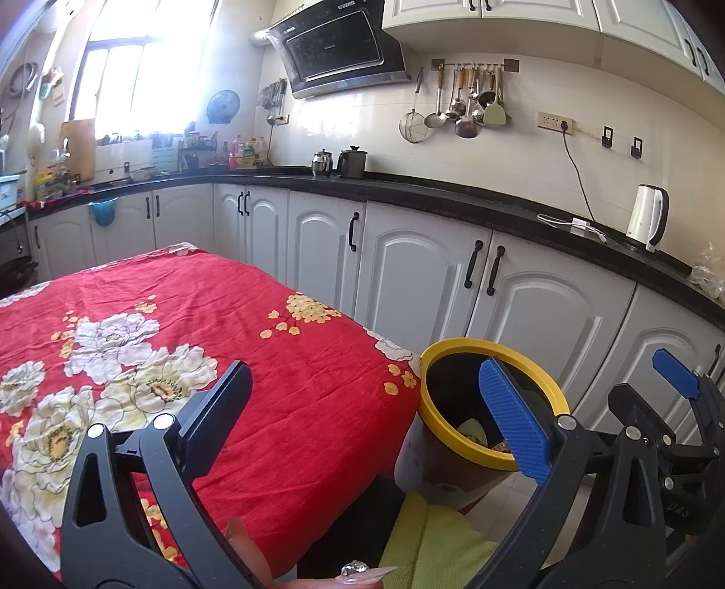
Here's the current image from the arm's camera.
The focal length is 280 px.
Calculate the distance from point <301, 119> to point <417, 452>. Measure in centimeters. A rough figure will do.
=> 198 cm
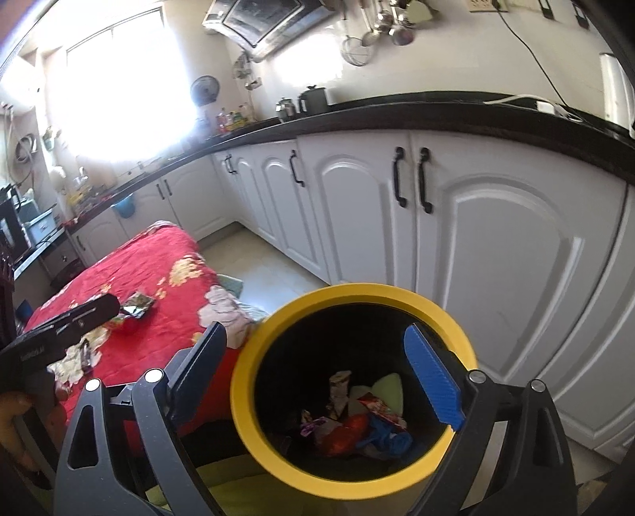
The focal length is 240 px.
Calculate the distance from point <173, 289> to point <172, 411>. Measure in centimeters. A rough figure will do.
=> 33 cm
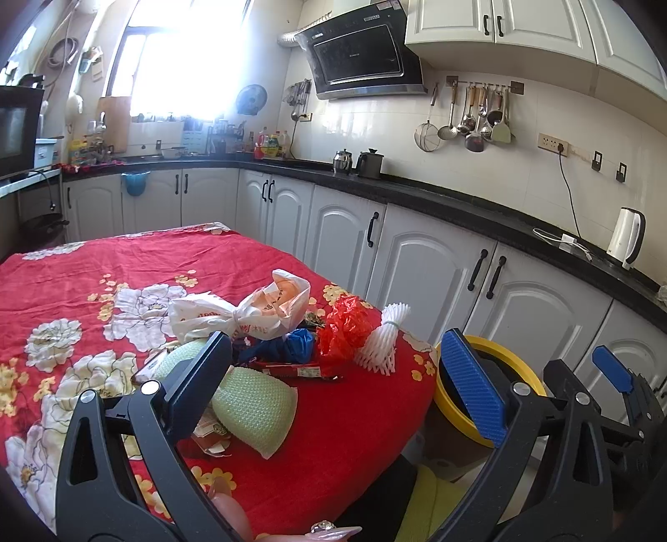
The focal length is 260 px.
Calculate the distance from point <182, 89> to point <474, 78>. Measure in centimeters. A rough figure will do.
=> 208 cm
